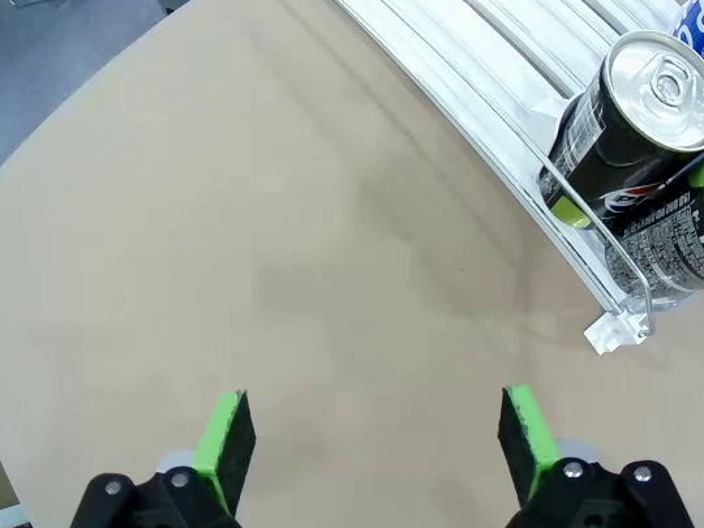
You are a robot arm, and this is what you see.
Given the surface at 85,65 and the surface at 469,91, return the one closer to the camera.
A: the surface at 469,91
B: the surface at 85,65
A: the surface at 469,91
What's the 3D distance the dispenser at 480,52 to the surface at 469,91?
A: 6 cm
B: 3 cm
B: 3 cm
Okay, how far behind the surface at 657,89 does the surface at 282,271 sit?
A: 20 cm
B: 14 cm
B: 14 cm
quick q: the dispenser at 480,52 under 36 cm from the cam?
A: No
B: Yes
B: Yes
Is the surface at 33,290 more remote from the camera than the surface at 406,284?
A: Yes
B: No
A: Yes
